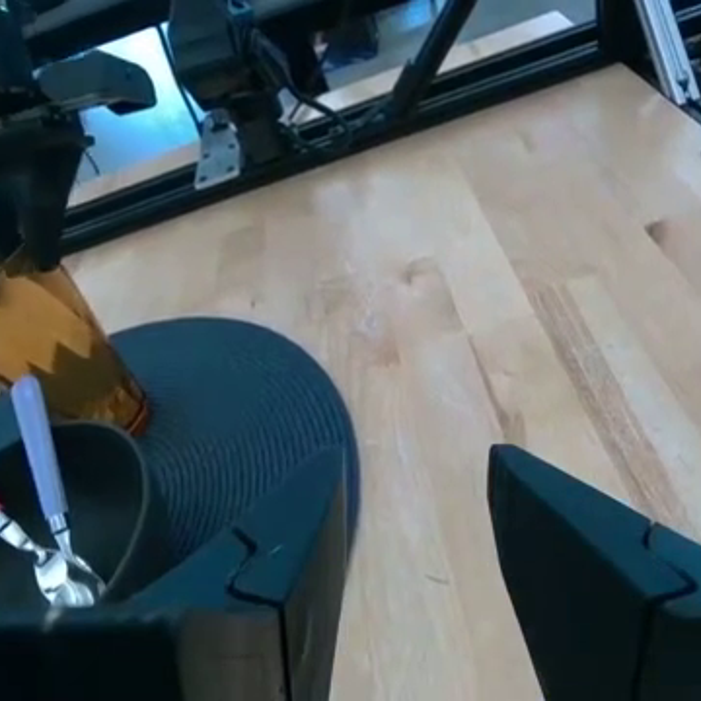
[request] To group a napkin with the pale blue handle, which side of the photo, left or right, should it be placed on?
[reply] left
[request] If the pale blue handle were knocked straight sideways toward the closer of the photo's left and right edges, which edge would it head for, right or left?
[reply] left
